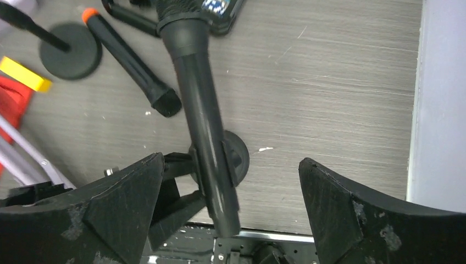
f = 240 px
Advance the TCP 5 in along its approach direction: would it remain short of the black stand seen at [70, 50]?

yes

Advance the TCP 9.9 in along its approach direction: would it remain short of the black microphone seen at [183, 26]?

no

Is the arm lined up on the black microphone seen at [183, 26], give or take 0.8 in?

no

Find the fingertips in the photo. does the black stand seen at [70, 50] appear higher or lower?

In the photo, the black stand seen at [70, 50] appears higher than the fingertips.

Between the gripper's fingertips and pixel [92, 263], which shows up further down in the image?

In the image, pixel [92, 263] appears further down.

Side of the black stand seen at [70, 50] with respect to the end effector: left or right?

Left, as far as I can tell.

